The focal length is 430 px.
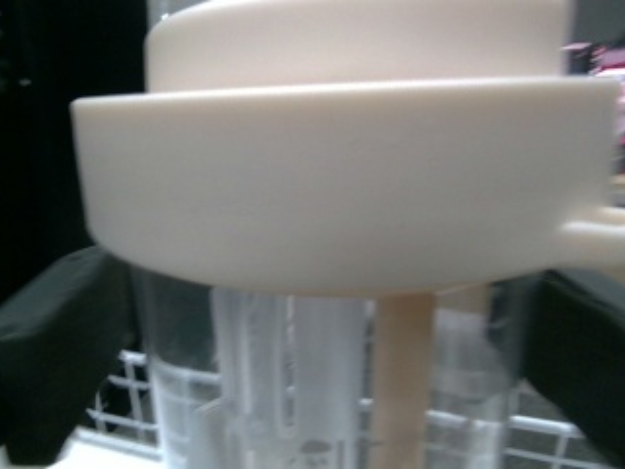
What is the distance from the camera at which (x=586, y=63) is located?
1572 mm

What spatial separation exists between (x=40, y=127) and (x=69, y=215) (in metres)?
0.25

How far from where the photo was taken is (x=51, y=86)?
1064 mm

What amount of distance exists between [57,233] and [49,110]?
340mm

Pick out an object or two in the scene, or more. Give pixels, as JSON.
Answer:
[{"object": "bottle", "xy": [291, 391]}]

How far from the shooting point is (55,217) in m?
1.14

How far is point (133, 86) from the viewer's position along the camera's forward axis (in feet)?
3.55

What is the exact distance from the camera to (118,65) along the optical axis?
42.05 inches

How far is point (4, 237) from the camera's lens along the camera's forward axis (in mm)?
1124

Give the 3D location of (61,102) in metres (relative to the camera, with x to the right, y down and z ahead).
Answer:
(-0.680, -0.358, 1.089)

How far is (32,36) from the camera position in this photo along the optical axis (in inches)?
39.57

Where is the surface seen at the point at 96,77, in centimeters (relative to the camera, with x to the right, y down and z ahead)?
(-57.8, -42.2, 108.5)

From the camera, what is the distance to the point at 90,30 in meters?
1.05
